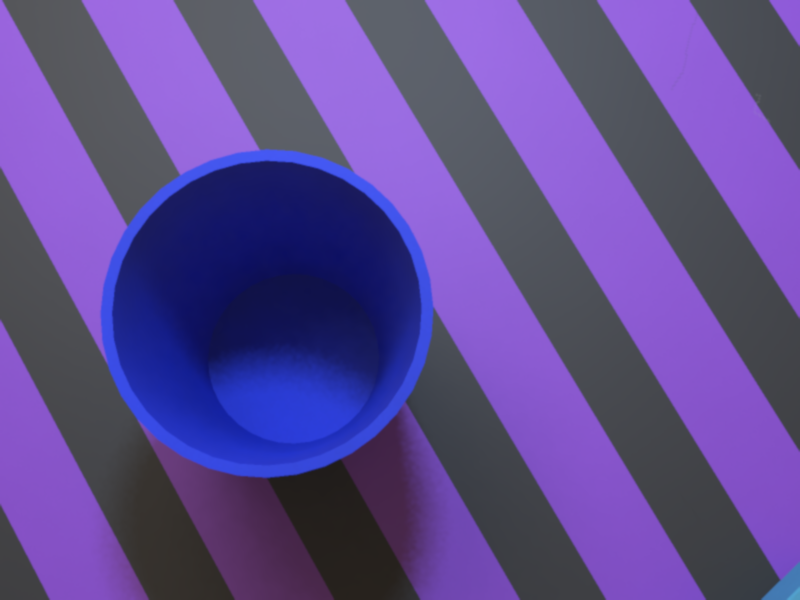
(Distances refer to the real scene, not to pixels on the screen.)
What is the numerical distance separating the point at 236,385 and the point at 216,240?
5.8 cm

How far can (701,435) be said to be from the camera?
0.451m

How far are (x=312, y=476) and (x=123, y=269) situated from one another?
10.9 centimetres

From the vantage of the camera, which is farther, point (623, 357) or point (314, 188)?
point (623, 357)

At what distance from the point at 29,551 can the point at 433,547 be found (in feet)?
0.414

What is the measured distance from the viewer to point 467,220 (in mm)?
465

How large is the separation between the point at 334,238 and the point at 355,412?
0.062 meters

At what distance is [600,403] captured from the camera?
0.453 metres

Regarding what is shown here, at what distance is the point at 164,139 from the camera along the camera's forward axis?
0.470m

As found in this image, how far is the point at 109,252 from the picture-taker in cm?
46.3

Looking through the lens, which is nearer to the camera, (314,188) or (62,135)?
(314,188)

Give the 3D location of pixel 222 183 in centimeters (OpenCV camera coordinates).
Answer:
(-4.8, -3.1, 38.4)

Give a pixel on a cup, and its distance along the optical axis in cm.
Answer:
(266, 313), 45.5 cm

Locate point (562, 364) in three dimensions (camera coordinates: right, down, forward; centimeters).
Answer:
(5.2, 2.1, 45.6)

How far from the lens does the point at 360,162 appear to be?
0.468 m

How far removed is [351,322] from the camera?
0.455m

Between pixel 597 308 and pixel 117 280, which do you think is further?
pixel 597 308

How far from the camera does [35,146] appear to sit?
18.51 inches
